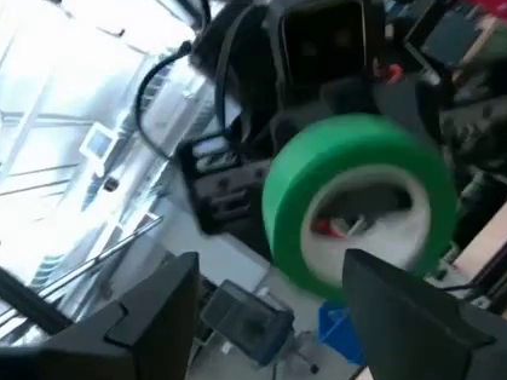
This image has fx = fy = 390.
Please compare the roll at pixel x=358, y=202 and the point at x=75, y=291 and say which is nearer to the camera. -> The roll at pixel x=358, y=202.
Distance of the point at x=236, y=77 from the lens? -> 0.9 feet.
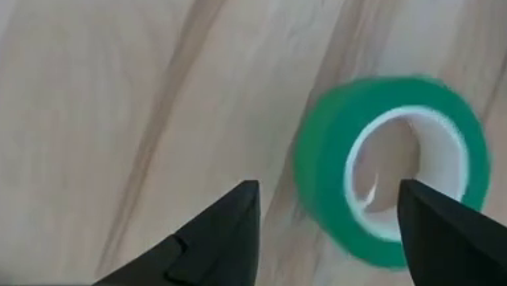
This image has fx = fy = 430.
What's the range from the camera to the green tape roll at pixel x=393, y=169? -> 0.5 feet.
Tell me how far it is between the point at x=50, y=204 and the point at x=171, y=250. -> 0.3 feet.
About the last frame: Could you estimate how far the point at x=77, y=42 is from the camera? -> 0.4 feet.
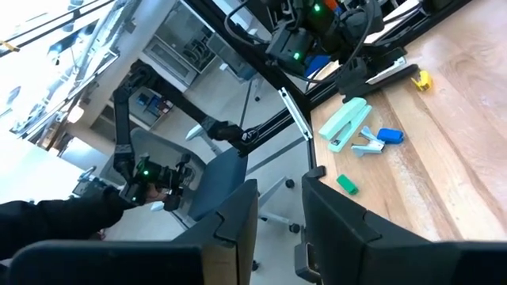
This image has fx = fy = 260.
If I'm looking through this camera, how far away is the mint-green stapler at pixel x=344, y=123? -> 1.7 feet.
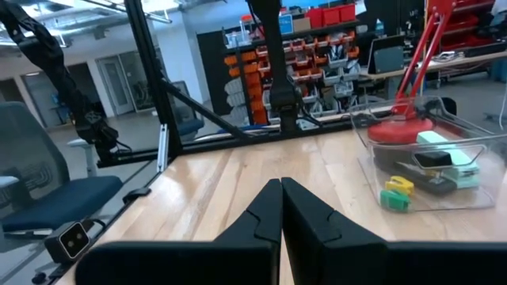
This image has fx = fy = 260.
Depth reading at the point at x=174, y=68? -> 16.8 feet.
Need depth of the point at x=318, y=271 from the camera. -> 0.2 feet.
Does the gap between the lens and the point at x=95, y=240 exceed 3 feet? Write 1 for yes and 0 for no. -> 0
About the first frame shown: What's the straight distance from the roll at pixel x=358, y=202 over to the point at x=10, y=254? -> 15.8 feet.
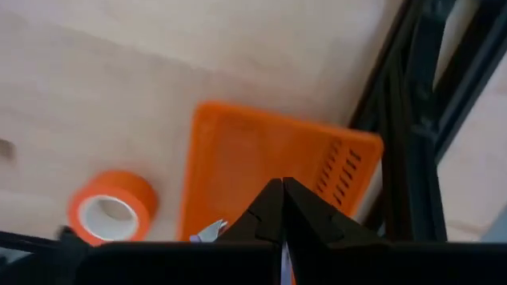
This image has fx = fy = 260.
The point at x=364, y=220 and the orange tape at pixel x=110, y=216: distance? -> 0.8 feet.
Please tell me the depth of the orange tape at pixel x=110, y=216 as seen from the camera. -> 0.8 feet.
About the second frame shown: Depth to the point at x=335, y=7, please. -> 0.5 feet.
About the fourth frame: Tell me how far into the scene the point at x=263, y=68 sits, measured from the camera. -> 8.2 feet.
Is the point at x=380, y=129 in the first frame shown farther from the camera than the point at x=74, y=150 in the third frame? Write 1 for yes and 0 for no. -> 0
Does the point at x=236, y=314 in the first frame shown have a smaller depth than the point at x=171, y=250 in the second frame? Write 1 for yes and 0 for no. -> 0
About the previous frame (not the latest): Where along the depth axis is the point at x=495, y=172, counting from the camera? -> 1.3 feet.
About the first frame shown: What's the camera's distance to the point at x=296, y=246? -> 0.4 feet.
